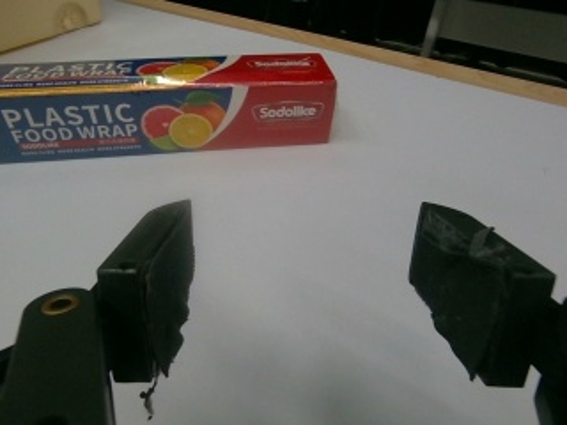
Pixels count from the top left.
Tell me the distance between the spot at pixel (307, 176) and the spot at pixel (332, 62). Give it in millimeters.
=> approximately 205 millimeters
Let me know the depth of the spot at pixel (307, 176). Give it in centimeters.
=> approximately 27.7 centimeters
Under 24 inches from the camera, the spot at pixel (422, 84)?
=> yes
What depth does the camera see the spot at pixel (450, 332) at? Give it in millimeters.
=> approximately 86 millimeters
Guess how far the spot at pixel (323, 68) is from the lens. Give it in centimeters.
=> approximately 29.2 centimeters
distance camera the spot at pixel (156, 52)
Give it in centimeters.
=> approximately 42.9 centimeters
